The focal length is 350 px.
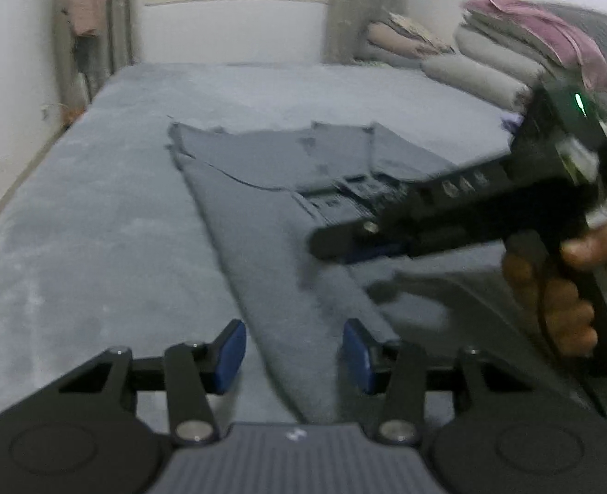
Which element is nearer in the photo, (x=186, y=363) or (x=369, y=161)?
(x=186, y=363)

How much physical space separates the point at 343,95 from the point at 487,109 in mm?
555

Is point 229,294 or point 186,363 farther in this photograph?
point 229,294

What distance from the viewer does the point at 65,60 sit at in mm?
1650

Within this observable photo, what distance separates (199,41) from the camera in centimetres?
209.7

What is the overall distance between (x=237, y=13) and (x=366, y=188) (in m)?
2.43

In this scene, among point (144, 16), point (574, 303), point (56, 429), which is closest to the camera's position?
point (56, 429)

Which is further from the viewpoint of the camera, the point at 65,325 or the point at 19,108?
the point at 19,108

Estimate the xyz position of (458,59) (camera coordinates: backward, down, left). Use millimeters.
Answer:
(-1295, -858, -721)

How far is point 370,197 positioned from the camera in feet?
1.19

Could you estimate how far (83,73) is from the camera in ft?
5.72

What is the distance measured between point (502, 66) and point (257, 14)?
1830mm

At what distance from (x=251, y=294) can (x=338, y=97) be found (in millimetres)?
733

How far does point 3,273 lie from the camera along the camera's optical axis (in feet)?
0.66

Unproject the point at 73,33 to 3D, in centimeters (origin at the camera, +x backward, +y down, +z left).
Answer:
(-157.5, -142.5, 153.2)

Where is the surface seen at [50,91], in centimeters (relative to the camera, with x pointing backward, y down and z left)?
(-155.1, -97.1, 158.2)

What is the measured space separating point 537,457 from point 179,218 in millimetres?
301

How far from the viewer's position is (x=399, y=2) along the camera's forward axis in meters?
2.32

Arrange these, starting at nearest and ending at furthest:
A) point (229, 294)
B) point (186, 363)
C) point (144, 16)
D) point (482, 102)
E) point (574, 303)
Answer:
point (186, 363)
point (574, 303)
point (229, 294)
point (482, 102)
point (144, 16)

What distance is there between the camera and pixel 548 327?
161mm

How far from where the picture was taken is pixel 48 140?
1545mm

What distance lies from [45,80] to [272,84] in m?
1.66

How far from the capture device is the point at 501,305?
0.23 meters
